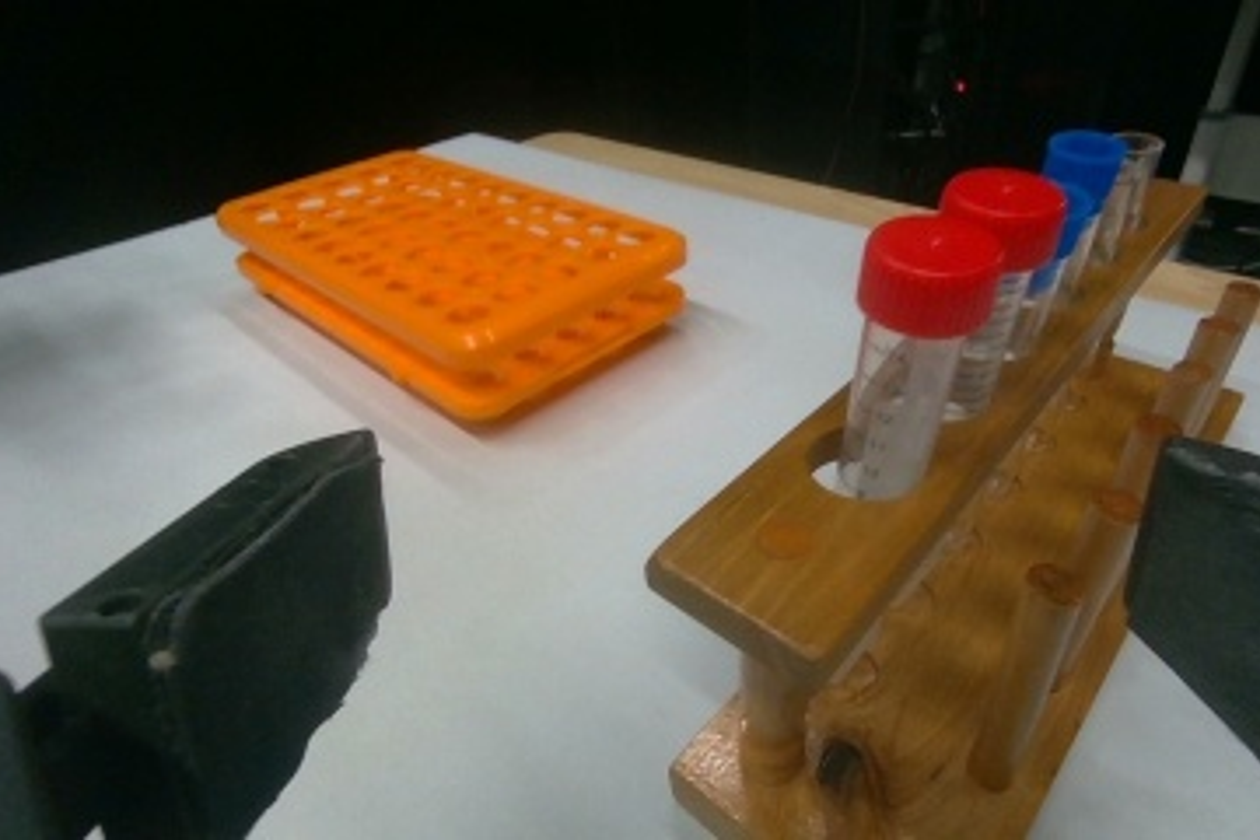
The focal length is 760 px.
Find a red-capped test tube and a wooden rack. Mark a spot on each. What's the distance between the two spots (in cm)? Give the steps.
Red-capped test tube: pixel (932, 257), depth ≈ 11.2 cm
Wooden rack: pixel (866, 628), depth ≈ 11.9 cm
Difference across the image ≈ 5.7 cm
Depth difference = 11.9 - 11.2 = 0.7 cm
Total distance = sqrt(difference across the image^2 + depth difference^2) = sqrt(5.7^2 + 0.7^2) = 5.7 cm
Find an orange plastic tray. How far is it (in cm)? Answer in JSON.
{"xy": [474, 278], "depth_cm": 31.9}
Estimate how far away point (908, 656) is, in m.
0.193
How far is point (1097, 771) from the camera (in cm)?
17.9
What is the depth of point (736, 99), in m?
1.580
